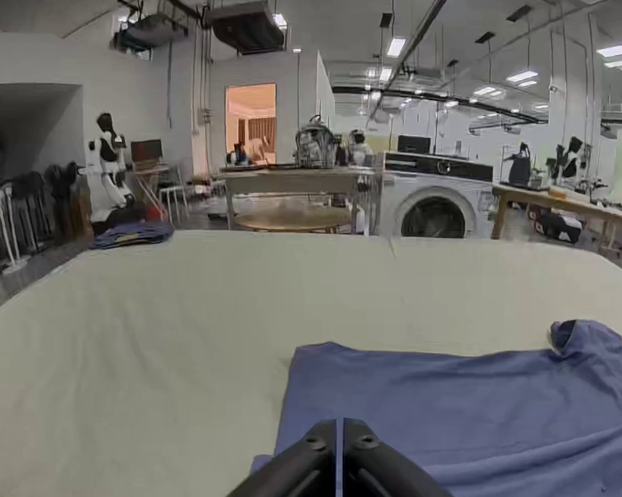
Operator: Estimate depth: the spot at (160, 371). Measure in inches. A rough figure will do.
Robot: 14 inches
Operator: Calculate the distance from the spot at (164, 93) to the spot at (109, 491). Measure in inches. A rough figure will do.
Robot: 270 inches
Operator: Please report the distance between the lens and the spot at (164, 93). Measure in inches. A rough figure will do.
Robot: 208 inches
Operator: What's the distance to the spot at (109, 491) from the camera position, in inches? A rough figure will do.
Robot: 7 inches
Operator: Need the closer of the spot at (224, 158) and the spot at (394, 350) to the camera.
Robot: The spot at (394, 350)
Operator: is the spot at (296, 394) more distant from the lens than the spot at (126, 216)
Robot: No
